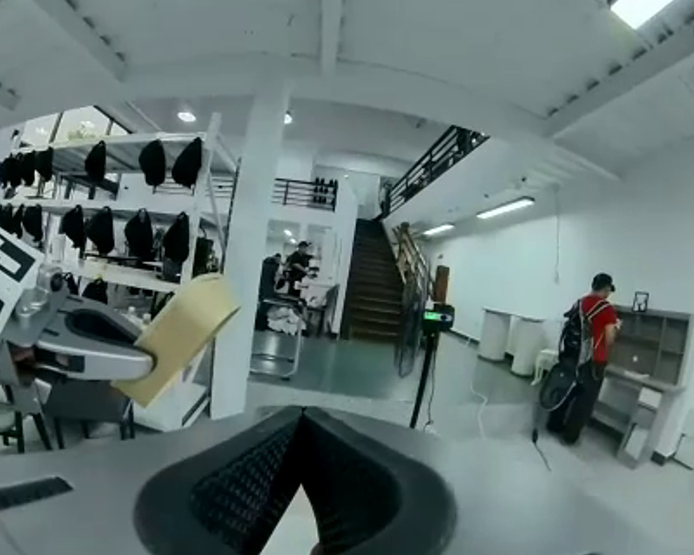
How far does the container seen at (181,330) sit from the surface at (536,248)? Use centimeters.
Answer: 455.8 centimeters
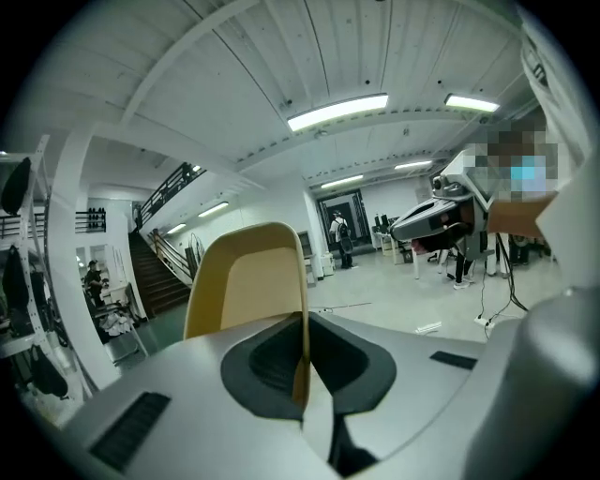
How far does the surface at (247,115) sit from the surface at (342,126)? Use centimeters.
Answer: 151.5 centimeters
